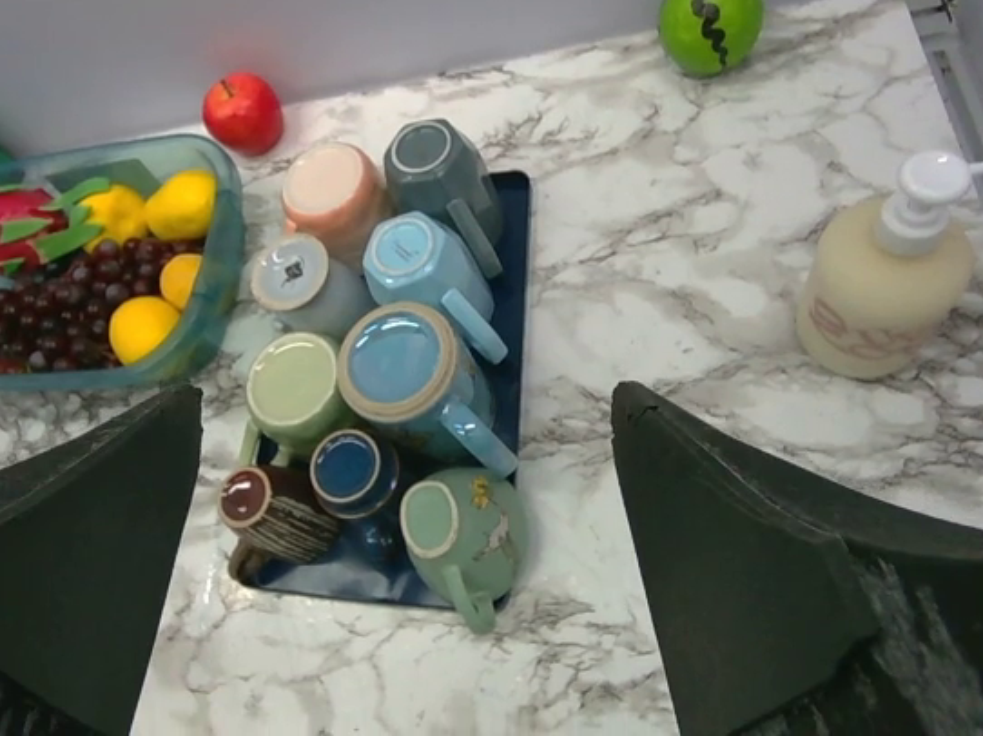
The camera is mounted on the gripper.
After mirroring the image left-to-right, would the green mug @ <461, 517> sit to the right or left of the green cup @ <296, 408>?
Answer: Left.
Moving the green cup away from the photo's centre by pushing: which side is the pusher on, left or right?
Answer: Right.
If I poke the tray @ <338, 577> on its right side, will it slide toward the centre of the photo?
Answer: No.
